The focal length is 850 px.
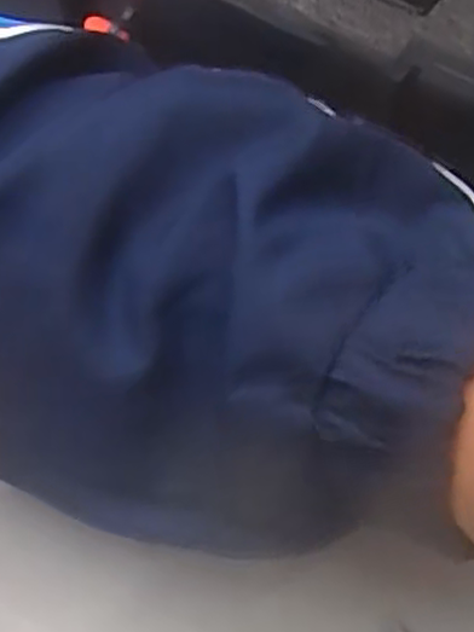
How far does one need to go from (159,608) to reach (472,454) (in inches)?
4.49

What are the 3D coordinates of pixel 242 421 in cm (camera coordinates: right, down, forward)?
(0.1, 2.2, 18.2)

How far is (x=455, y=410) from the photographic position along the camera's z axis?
0.159 meters

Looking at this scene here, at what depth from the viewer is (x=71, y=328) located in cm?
19.7

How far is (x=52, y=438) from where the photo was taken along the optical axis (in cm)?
21.0

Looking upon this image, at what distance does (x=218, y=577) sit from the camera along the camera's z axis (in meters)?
0.238

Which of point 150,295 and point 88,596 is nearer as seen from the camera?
point 150,295

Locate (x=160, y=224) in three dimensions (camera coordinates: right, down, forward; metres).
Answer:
(-0.018, -0.021, 0.192)

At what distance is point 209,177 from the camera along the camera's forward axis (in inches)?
7.50

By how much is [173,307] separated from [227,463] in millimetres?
37

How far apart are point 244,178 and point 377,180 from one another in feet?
0.116

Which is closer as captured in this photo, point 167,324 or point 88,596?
point 167,324

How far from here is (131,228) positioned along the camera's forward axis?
192mm

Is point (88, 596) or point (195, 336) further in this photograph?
point (88, 596)

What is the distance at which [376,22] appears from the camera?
244 mm

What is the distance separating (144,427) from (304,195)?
6.5 cm

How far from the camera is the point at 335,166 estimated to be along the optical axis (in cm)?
19.3

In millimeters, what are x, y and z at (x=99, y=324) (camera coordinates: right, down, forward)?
(-32, 2, 195)

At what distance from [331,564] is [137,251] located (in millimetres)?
105

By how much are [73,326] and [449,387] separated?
87 mm

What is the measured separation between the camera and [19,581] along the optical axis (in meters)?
0.235
